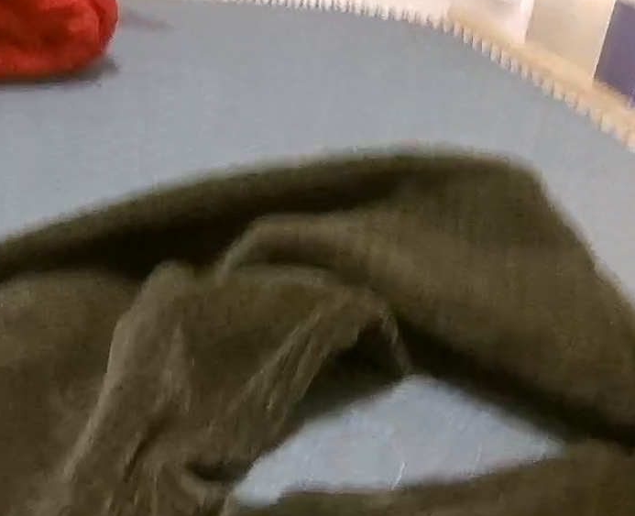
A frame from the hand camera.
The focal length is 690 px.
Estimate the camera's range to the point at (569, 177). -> 85.0cm
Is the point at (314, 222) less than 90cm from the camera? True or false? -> true
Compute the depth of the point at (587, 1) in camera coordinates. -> 151.7cm
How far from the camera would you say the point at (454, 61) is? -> 124.7cm
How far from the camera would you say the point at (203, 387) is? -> 32.9cm
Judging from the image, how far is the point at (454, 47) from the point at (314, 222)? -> 106.0cm
